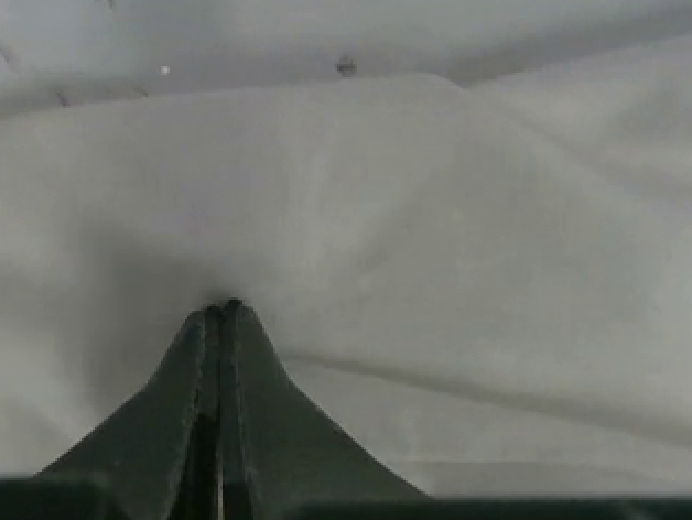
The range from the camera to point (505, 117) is 13.9cm.
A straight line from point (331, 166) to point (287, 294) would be 2.4cm long.
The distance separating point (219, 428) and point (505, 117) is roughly 7.1cm.
